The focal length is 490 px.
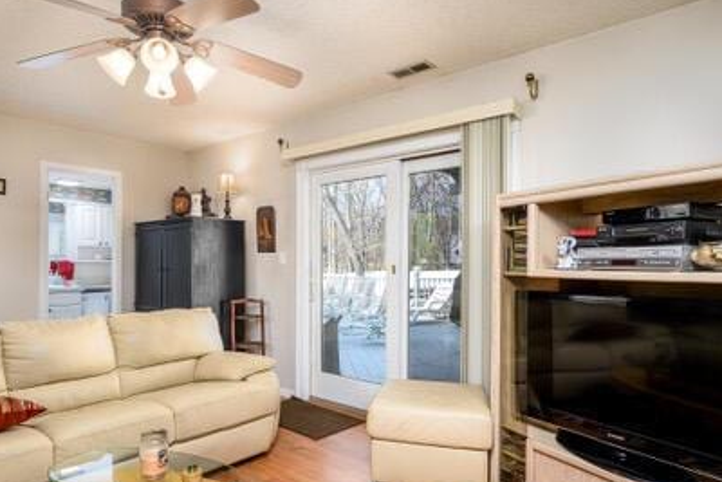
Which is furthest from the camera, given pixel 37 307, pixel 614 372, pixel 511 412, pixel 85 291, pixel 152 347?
pixel 85 291

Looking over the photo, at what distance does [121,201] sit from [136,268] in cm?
69

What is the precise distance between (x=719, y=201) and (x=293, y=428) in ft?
9.37

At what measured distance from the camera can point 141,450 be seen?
167 cm

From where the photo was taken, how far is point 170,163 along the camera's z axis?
17.7 ft

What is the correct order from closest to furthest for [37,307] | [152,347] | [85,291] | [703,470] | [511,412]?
[703,470], [511,412], [152,347], [37,307], [85,291]

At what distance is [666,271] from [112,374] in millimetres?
2856

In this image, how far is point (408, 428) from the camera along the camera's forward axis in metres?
2.46

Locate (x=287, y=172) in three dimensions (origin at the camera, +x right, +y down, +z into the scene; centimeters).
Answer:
(-68, -60, 453)

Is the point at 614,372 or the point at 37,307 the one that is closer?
the point at 614,372

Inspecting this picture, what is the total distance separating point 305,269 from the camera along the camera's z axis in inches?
170

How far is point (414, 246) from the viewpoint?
374cm

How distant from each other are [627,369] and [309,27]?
7.55 ft

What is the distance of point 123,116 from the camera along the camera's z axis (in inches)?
169

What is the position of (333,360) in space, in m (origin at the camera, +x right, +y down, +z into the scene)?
(-0.26, 1.06, 4.21)

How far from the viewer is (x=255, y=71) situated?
93.9 inches

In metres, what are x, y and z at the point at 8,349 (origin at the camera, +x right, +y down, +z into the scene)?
(-1.85, 0.57, 2.44)

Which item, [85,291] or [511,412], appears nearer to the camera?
[511,412]

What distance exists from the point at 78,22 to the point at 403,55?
1834 millimetres

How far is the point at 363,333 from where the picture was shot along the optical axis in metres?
4.02

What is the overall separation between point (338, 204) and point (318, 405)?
67.9 inches

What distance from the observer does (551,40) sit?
9.87 ft
